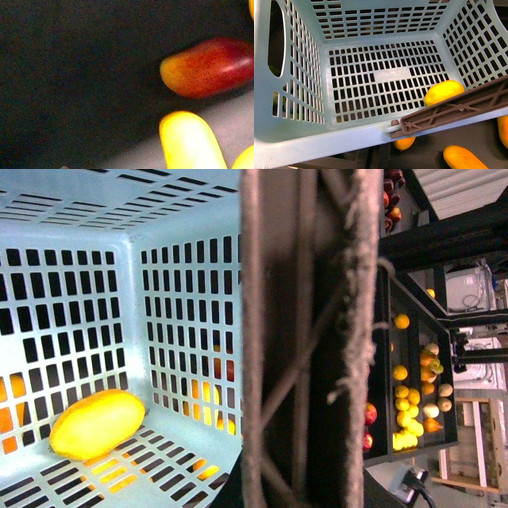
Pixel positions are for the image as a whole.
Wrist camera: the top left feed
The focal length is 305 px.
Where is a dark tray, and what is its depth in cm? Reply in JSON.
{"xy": [65, 40], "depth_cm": 44.8}
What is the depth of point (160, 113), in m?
0.39
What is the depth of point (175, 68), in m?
0.36
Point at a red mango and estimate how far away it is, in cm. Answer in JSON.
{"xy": [210, 66], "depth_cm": 35.1}
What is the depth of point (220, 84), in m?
0.35
